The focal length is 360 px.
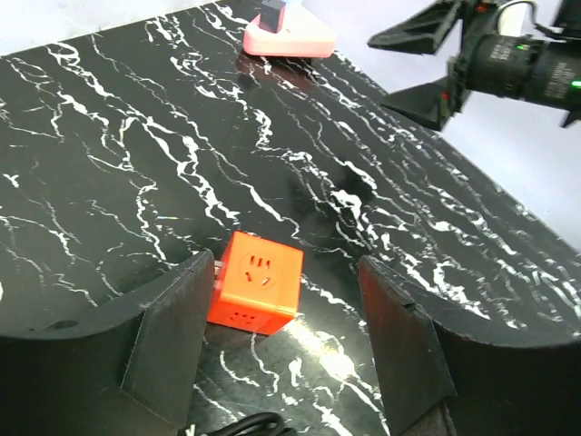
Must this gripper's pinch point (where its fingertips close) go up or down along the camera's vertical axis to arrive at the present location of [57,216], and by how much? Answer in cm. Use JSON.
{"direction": "up", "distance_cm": 2.3}

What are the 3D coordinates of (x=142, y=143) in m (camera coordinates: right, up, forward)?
(-0.152, 0.080, 0.359)

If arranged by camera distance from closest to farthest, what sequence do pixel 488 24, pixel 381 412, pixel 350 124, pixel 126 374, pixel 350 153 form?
1. pixel 126 374
2. pixel 381 412
3. pixel 488 24
4. pixel 350 153
5. pixel 350 124

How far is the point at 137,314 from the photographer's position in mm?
82

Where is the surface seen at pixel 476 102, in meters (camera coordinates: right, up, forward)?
(0.293, 0.190, 0.559)

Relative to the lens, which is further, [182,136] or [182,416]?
[182,136]

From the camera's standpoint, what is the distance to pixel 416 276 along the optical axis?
407mm

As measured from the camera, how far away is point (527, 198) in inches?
22.72

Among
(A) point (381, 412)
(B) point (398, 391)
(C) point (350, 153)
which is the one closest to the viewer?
(B) point (398, 391)

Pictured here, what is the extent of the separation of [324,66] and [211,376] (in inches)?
18.86

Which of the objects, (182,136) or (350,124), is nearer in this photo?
(182,136)

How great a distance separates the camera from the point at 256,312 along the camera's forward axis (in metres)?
0.261

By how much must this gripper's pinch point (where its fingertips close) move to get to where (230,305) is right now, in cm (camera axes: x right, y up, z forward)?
(-4.3, -4.2, 10.7)

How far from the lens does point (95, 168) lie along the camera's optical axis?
32.6 centimetres

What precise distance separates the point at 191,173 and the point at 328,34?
0.319 metres

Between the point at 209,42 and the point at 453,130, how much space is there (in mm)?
408

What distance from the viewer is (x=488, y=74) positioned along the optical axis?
354mm

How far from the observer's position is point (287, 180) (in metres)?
0.407

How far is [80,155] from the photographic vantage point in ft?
1.071

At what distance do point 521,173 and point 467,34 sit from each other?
0.323m

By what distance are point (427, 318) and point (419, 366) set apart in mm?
11

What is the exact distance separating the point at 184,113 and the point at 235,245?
0.677 feet

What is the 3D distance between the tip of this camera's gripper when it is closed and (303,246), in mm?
221

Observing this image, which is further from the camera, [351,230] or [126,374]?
[351,230]

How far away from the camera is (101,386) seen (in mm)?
63

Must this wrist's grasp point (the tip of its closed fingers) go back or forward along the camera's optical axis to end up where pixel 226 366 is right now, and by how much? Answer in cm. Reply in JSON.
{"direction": "forward", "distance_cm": 13.2}

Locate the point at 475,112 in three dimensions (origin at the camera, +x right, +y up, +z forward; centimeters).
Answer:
(29.7, 17.7, 56.8)
